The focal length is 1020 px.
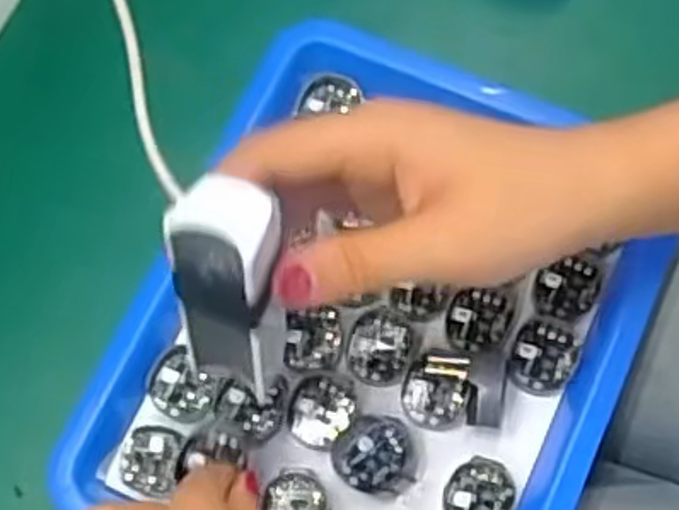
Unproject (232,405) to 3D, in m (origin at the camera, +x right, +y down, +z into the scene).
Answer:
(-0.040, 0.056, 0.379)

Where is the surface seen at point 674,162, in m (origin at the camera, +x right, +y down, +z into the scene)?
(0.106, -0.029, 0.324)

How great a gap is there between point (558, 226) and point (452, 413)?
0.320 ft

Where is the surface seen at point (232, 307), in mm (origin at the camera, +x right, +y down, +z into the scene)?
(-31, 15, 293)

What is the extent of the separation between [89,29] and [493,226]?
0.225 m

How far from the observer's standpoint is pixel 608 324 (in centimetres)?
38.8

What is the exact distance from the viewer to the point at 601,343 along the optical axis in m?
0.387

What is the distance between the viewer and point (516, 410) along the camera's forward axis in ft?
1.264

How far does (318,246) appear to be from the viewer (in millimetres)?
306

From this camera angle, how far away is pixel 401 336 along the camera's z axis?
0.385m

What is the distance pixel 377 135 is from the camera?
0.998ft

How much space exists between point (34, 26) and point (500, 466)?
0.273 metres

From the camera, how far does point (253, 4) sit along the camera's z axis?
0.452m

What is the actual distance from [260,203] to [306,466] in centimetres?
13.2

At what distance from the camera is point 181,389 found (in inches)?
15.00

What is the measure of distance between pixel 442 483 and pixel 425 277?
0.104 m

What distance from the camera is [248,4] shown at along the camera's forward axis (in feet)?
1.481

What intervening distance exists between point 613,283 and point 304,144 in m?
0.150
